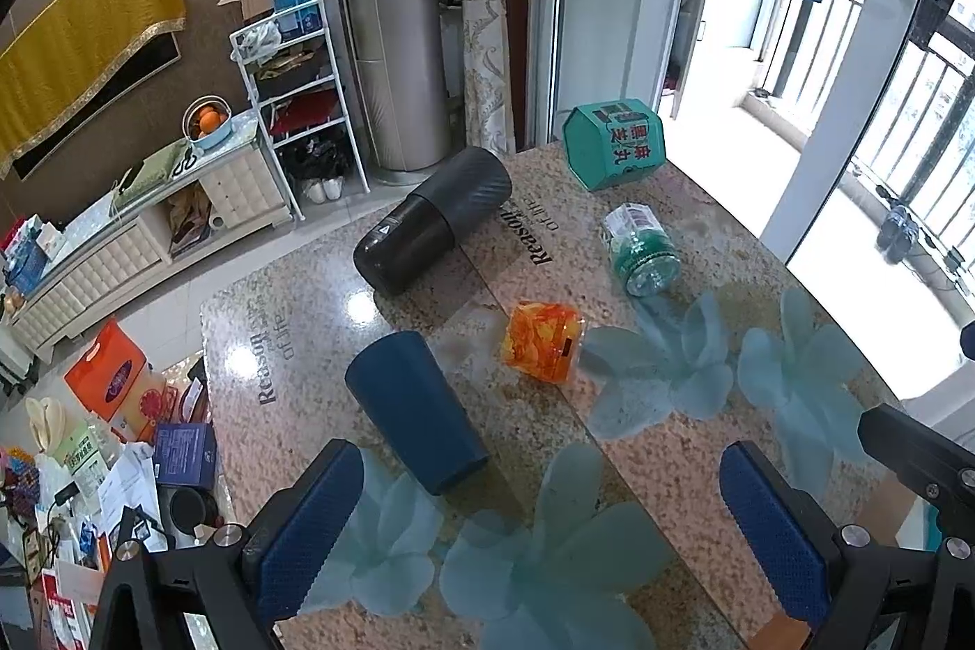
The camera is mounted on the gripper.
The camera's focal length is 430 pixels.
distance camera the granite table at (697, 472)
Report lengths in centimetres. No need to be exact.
About 33 centimetres
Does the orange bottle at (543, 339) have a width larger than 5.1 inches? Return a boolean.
False
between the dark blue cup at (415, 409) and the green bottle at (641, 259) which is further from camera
The green bottle
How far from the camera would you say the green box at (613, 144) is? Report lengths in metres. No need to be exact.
About 0.44 metres
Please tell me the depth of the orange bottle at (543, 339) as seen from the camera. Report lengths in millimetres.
About 323 millimetres
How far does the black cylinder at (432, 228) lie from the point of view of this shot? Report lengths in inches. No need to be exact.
About 15 inches
